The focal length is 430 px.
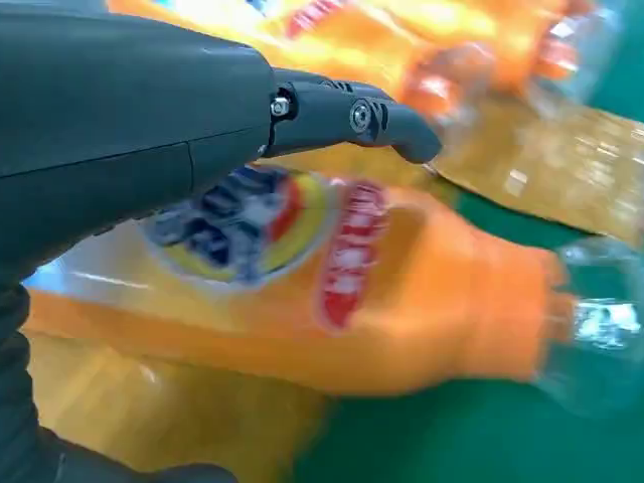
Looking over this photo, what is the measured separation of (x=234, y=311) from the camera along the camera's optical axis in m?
0.151

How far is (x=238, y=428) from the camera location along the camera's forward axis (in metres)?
0.165

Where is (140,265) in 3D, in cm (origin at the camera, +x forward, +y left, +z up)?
(15.1, 6.4, -0.8)

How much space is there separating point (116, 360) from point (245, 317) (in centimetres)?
6.9

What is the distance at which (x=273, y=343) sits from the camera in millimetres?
150

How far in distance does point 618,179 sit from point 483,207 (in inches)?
3.52

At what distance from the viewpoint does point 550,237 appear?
0.744 ft

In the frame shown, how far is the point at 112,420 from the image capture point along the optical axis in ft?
0.541

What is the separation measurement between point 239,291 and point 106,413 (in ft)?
0.249

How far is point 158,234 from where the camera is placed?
15.2 cm

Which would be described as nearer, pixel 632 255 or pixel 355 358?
pixel 355 358

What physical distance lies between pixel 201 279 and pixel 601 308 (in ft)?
0.604

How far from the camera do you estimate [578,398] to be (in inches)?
6.92

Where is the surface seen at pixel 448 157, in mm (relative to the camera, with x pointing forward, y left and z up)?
(255, -75, 50)

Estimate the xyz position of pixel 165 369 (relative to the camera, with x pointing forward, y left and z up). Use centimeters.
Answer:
(17.8, 6.5, -5.3)

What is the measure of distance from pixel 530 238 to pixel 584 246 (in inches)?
1.07

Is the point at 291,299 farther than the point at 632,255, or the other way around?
the point at 632,255

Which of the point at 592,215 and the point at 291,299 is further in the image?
the point at 592,215

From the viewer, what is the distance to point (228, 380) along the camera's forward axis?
6.90 inches

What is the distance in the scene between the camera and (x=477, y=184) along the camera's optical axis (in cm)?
24.7

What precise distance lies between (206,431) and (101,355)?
5.6cm
